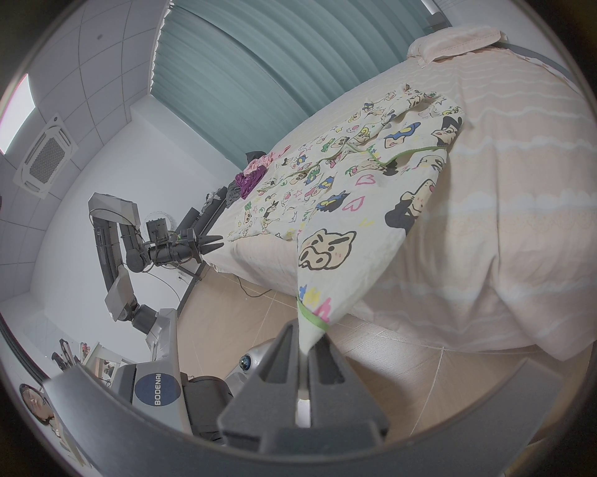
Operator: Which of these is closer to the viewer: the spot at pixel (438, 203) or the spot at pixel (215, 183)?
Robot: the spot at pixel (438, 203)
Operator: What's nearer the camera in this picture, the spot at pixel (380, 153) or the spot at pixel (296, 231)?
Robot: the spot at pixel (380, 153)
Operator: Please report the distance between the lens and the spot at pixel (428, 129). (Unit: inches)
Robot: approx. 5.4 in
